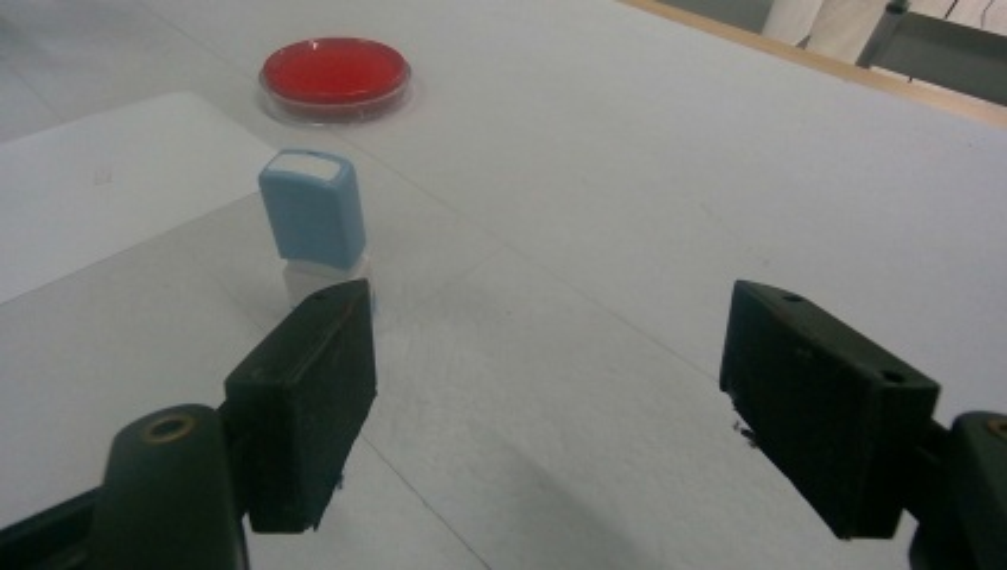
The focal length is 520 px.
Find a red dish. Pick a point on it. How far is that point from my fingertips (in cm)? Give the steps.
Where the fingertips would meet: pixel (543, 314), depth ≈ 11.2 cm
Red dish: pixel (333, 72), depth ≈ 28.0 cm
Ahead = object depth - fingertip depth = 28.0 - 11.2 = 16.8 cm
Right of the fingertips ≈ -10.1 cm
Down from the fingertips ≈ -12.2 cm
Distance = √(ahead² + right² + down²) = √(16.8² + (-10.1)² + (-12.2)²) = 23.1 cm
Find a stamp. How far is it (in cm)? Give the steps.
Pixel: (317, 214)
Edges: (273, 232), (361, 209)
Apparent size = √((361 - 273)² + (232 - 209)²) = 91 px
Real size ≈ 2.5 cm
Depth = focal length × real size / apparent size = 520 × 2.5 / 91 = 14.3 cm
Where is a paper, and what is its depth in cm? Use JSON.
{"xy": [105, 193], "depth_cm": 21.5}
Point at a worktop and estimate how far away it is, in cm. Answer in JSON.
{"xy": [666, 167], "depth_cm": 25.9}
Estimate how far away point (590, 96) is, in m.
0.31
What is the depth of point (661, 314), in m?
0.19
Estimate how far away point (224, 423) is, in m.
0.07
